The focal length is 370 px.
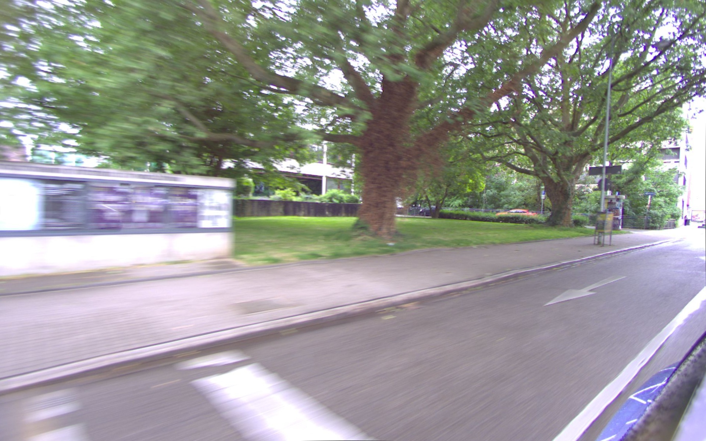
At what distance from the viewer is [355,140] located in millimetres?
13142

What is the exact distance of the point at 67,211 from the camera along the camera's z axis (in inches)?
256

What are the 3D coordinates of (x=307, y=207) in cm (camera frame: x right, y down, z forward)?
(-346, -72, 3125)

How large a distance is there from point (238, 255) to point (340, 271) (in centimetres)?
247

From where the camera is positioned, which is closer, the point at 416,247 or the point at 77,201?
the point at 77,201

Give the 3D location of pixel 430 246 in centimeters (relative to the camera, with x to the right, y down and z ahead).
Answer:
(263, 93, 1166)

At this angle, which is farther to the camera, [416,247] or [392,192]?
[392,192]

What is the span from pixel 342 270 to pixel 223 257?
276cm

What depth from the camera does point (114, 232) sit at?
22.7 ft

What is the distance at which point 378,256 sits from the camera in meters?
9.99

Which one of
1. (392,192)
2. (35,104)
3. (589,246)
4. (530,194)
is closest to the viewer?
(35,104)

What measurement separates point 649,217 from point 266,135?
130 feet

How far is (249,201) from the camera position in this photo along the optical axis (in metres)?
26.9

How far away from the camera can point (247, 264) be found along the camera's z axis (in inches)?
304

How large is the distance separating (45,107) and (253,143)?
5.96 meters

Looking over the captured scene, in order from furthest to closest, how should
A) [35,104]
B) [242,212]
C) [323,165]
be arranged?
[323,165]
[242,212]
[35,104]

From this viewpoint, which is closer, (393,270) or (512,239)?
(393,270)

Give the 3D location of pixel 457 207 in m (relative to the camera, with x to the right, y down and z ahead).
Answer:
(14.79, -1.20, 49.31)

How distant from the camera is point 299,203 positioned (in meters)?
30.5

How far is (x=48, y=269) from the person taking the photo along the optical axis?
20.7 feet

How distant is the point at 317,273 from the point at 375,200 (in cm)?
568

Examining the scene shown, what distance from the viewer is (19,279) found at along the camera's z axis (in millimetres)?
5841

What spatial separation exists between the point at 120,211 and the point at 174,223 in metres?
1.00
